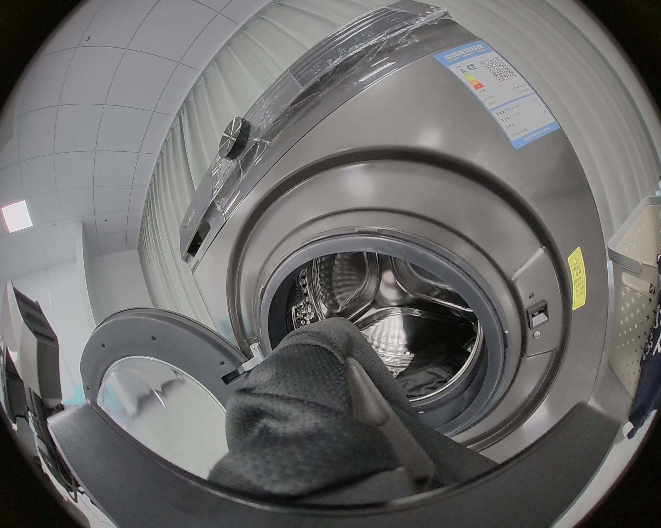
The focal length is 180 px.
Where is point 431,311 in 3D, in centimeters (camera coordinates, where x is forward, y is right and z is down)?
(40.8, 25.2, 12.2)

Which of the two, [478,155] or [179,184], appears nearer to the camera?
[478,155]

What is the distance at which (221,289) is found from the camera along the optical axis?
0.282 metres

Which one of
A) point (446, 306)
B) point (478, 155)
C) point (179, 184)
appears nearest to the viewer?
point (478, 155)

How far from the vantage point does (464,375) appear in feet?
0.621

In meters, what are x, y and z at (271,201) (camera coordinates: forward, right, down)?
(0.196, -0.069, -0.072)

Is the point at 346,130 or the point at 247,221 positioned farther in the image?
the point at 247,221

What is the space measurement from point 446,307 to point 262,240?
0.432 m

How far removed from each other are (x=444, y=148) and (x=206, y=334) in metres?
0.389

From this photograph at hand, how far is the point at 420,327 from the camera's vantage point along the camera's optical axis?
0.432 meters

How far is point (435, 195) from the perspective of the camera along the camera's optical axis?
0.126 meters

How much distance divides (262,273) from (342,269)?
1.006 ft

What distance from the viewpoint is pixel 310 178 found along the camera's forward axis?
170 millimetres

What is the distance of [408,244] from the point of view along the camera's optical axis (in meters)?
0.141

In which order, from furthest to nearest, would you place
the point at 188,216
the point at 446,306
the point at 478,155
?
the point at 446,306
the point at 188,216
the point at 478,155

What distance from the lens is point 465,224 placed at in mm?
121

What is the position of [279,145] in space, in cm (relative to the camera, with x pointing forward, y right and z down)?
(16.7, -5.6, -12.6)

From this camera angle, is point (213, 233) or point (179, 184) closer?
point (213, 233)

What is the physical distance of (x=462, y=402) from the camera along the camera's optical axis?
158mm

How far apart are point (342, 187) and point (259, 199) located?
3.96 inches

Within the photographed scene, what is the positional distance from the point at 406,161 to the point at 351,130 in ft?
0.183

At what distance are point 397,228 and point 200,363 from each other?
34.0cm

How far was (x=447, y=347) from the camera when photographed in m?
0.331
